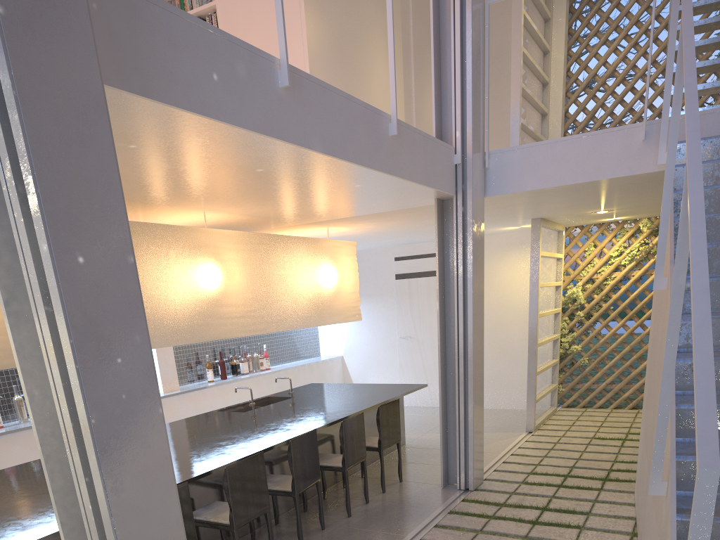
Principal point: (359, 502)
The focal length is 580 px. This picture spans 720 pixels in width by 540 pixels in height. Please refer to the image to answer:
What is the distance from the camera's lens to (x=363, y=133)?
1650 mm

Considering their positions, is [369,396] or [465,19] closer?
[465,19]

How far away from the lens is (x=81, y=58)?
0.84 metres

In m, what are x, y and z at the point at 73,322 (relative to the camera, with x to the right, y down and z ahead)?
(-0.43, -0.27, 0.87)

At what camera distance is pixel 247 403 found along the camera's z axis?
3199 mm

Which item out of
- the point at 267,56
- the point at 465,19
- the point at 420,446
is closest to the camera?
the point at 267,56

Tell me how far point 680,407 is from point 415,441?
7.74 ft

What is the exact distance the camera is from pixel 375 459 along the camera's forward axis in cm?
326

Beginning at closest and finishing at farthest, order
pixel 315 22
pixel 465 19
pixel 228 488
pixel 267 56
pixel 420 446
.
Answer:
1. pixel 267 56
2. pixel 228 488
3. pixel 465 19
4. pixel 315 22
5. pixel 420 446

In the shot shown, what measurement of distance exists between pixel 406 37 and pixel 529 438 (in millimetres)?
2356

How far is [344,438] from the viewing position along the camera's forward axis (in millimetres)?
2337

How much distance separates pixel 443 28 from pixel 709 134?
1046 millimetres

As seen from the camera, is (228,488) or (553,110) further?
(553,110)

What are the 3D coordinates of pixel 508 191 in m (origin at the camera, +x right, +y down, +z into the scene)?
(0.60, -1.26, 2.34)

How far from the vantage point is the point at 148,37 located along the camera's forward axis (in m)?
1.01

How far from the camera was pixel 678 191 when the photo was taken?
1771mm

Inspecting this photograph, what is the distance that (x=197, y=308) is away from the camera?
223 cm

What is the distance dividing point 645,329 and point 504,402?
3.44 ft

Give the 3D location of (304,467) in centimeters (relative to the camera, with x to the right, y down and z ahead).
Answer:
(-20, -13, 215)

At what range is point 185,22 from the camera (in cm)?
108

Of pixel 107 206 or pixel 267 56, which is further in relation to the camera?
pixel 267 56

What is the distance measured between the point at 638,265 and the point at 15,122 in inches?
157

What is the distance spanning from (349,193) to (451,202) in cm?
52
